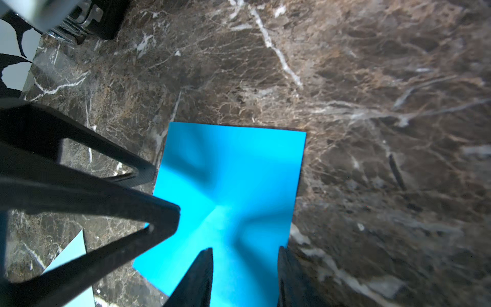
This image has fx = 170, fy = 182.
Question: How far are the fingers' ends from the light blue paper at [74, 251]? Give it in centimeters.
Answer: It's 21.3 cm.

